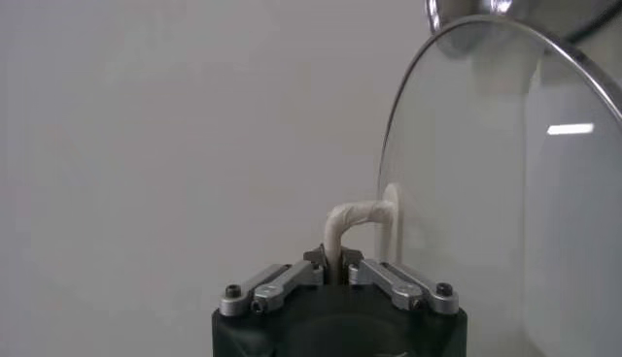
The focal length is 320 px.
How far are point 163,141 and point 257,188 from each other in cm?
19.5

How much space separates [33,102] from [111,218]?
0.853ft

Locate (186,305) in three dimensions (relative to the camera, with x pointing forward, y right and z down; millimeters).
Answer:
(605, -241, 238)

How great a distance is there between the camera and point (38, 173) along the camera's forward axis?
602 mm

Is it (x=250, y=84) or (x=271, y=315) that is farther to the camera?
(x=250, y=84)

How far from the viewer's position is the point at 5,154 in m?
0.600

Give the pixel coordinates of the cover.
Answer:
[506, 174]

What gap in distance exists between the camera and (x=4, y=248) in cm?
61.2

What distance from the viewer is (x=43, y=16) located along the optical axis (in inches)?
22.78

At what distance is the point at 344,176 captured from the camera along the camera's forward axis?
0.580 meters

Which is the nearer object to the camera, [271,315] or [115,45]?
[271,315]

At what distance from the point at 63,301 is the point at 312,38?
0.688 metres

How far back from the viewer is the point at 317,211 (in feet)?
1.924

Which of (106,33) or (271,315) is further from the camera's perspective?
(106,33)

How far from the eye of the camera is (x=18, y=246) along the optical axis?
2.010 feet

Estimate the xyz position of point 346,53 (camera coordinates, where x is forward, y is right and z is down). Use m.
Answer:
(0.561, 0.059, -0.221)

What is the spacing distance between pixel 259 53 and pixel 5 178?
21.28 inches

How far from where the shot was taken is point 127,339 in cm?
61.3
